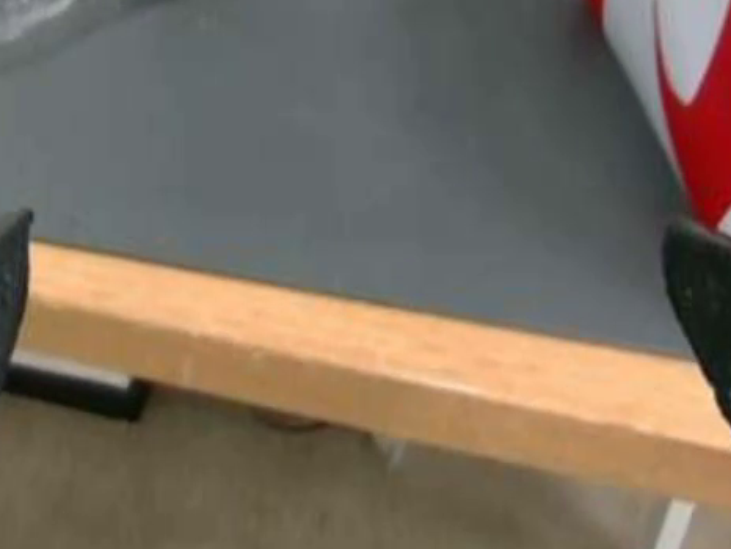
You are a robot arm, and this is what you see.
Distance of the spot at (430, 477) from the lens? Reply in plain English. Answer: About 50.3 inches from the camera.
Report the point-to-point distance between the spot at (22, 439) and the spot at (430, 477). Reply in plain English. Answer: 26.4 inches or so.
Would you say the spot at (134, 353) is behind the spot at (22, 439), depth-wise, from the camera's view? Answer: No.
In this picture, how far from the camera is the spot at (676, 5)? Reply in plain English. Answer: 14.0 inches or so.
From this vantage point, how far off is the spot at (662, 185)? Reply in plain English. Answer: 15.0 inches from the camera.
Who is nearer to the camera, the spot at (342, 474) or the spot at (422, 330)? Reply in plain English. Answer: The spot at (422, 330), by the look of it.
